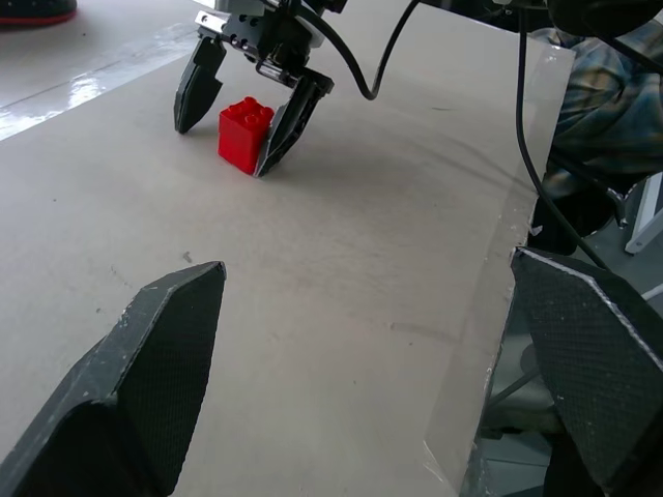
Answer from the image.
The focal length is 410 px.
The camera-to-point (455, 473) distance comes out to 17.3 centimetres.
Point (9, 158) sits 27.1 centimetres from the camera.
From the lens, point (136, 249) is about 23.3 centimetres away.
